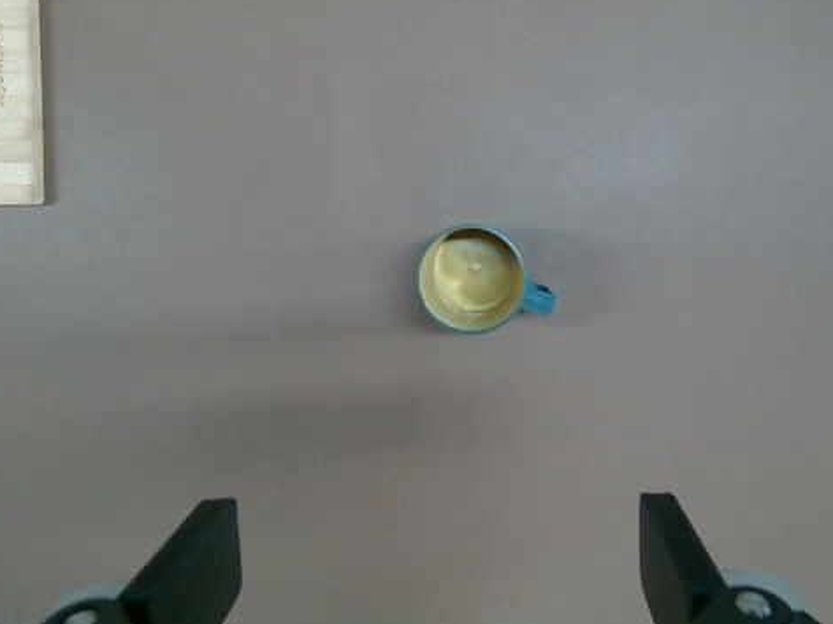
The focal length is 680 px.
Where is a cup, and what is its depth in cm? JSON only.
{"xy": [475, 283], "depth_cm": 58.5}
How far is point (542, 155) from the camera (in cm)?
59.6
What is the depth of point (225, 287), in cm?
60.6
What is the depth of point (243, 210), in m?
0.602
